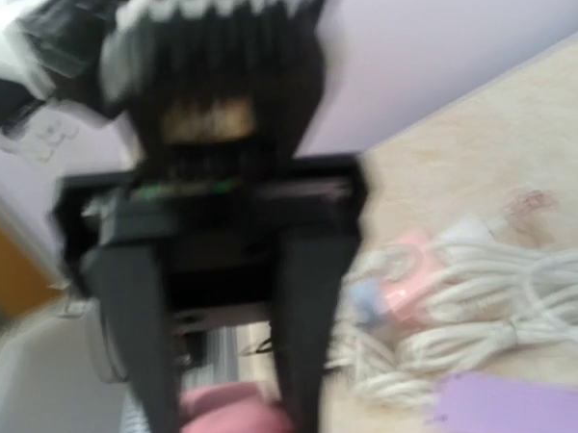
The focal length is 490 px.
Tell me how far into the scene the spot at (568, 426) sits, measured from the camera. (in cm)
The depth is 29.2 cm.
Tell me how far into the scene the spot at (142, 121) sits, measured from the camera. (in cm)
The depth is 8.3 cm.
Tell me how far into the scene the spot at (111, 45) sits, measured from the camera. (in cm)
The depth is 6.9 cm.
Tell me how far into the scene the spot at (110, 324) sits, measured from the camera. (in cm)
The depth is 12.3 cm.
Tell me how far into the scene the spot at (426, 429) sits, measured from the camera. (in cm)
The depth is 37.8 cm.
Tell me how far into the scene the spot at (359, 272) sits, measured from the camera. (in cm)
The depth is 41.1 cm.
